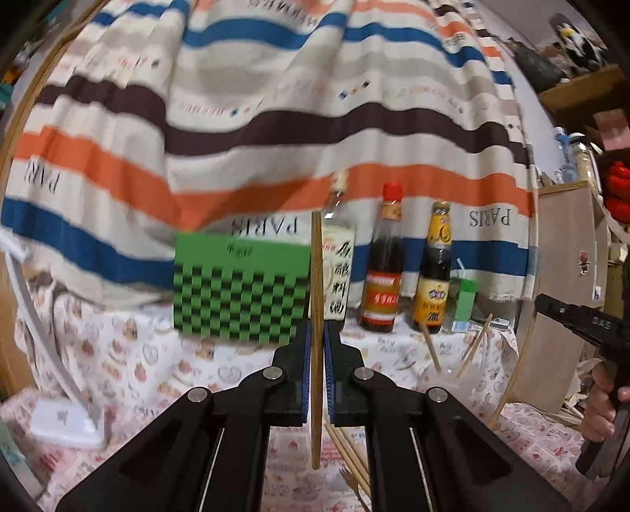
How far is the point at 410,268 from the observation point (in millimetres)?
422

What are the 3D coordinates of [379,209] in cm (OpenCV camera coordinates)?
(11.3, -9.2, 40.0)

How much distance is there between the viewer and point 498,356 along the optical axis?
1.367 feet

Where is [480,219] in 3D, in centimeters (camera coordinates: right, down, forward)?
(36.9, -9.5, 43.6)

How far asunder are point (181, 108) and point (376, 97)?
0.369m

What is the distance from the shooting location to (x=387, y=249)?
15.24 inches

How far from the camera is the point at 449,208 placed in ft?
1.296

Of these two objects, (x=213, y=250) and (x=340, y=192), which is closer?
(x=213, y=250)

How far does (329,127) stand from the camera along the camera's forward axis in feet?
1.362

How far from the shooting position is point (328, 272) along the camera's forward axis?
361mm

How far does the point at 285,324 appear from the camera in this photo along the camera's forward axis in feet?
0.994

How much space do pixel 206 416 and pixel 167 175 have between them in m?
0.378

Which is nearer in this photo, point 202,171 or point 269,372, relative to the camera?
point 269,372

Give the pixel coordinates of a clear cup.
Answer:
(452, 378)

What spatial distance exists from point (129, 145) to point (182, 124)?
0.386 feet

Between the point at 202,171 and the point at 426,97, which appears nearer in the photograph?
the point at 202,171

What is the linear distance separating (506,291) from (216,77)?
696 millimetres

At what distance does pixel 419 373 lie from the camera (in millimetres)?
376

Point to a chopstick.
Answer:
(315,275)
